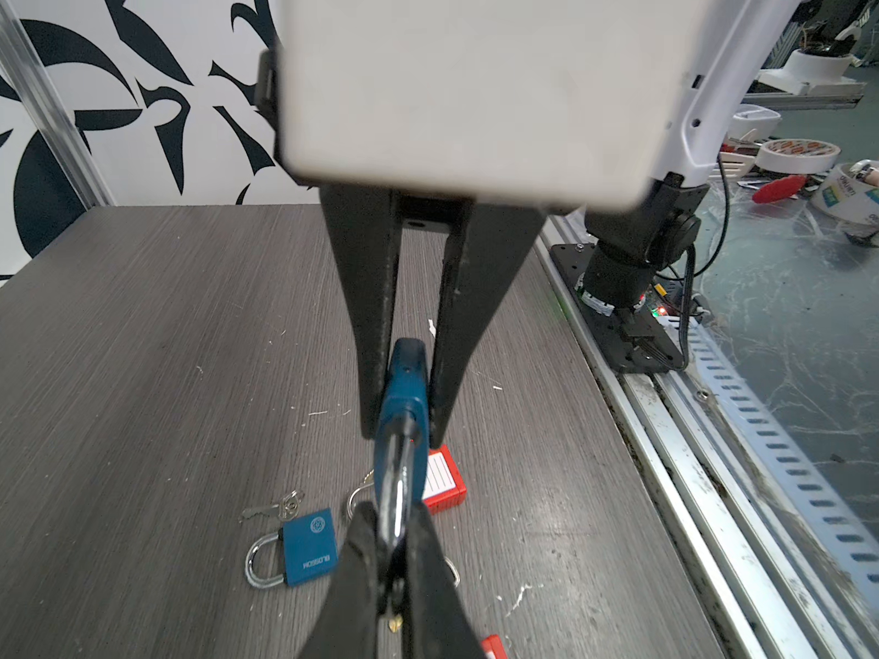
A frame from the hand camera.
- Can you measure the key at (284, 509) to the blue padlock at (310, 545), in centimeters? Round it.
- 4 centimeters.
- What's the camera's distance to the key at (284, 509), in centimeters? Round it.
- 28 centimeters.
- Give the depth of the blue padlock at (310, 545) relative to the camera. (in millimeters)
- 251 millimeters.
